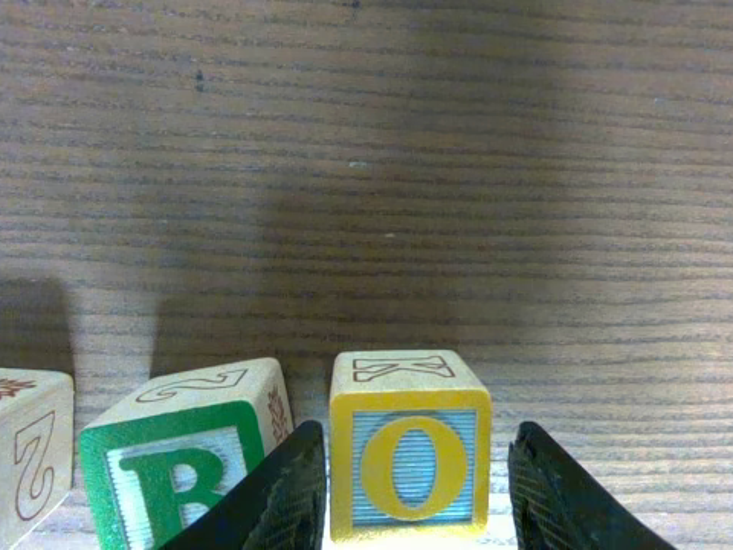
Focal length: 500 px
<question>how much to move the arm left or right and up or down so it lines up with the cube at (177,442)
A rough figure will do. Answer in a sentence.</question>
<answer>Relative to where the gripper currently aims, the cube at (177,442) lies 4 centimeters left and 1 centimeter up.</answer>
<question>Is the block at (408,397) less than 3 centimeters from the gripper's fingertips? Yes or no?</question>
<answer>yes</answer>
